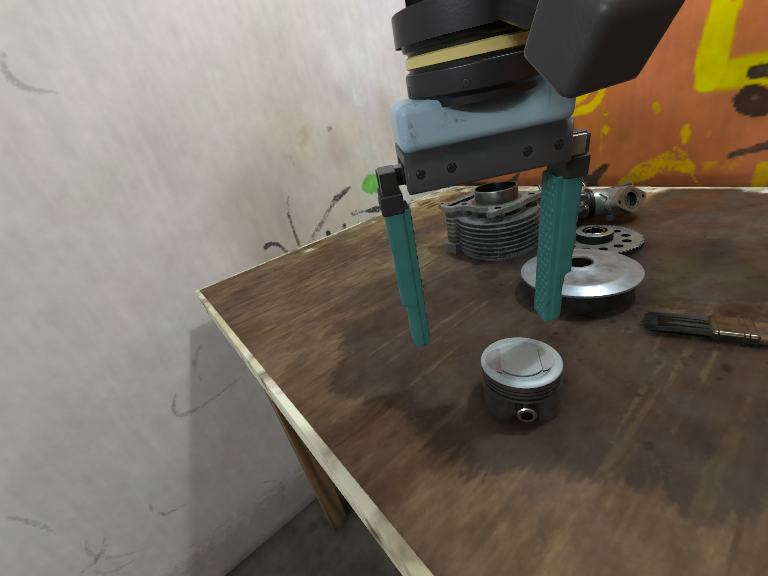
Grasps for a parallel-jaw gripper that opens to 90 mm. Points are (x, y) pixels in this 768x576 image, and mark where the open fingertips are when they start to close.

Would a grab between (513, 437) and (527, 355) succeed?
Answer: Yes

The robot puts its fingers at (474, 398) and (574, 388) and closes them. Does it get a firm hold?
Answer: Yes

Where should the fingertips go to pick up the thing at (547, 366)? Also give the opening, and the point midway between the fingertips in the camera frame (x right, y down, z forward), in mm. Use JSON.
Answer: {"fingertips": [[469, 386], [578, 393]], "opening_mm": 76, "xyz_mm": [103, 76, 252]}

